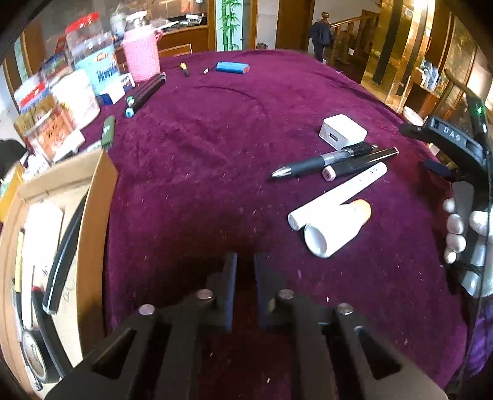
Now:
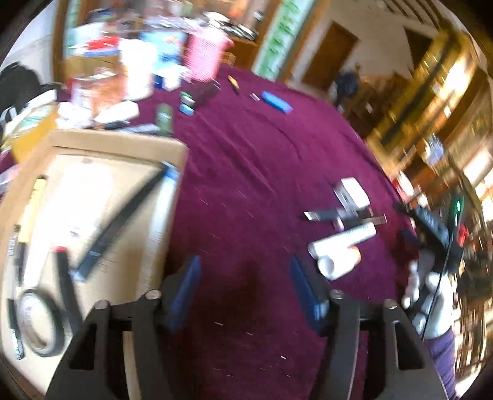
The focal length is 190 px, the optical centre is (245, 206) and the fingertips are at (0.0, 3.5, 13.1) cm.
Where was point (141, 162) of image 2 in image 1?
[83, 183]
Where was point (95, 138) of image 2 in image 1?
[44, 179]
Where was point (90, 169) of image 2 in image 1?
[43, 208]
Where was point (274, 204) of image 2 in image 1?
[233, 175]
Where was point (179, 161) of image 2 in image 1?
[98, 168]
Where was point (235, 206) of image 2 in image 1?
[181, 193]
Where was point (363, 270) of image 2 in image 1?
[382, 226]
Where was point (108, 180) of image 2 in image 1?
[56, 213]
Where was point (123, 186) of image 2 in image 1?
[70, 214]
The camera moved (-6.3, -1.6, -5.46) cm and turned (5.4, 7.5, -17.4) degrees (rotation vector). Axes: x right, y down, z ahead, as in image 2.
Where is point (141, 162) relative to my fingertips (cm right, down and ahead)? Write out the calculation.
In image 1: (83, 183)
Lens distortion: too large to triangulate
Estimated depth ≈ 18.7 cm
Right of the camera ≈ -11.7 cm
Down from the camera ≈ -5.0 cm
Offset = (right, down, depth) - fingertips = (-11.7, -5.0, 18.7) - (0.0, 3.5, 13.1) = (-11.7, -8.5, 5.6) cm
Between the fingers? no
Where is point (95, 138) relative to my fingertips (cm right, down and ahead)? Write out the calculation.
In image 1: (44, 179)
Lens distortion: too large to triangulate
Estimated depth ≈ 15.5 cm
Right of the camera ≈ -17.0 cm
Down from the camera ≈ -7.8 cm
Offset = (right, down, depth) - fingertips = (-17.0, -7.8, 15.5) - (0.0, 3.5, 13.1) = (-17.0, -11.3, 2.4) cm
Between the fingers? no
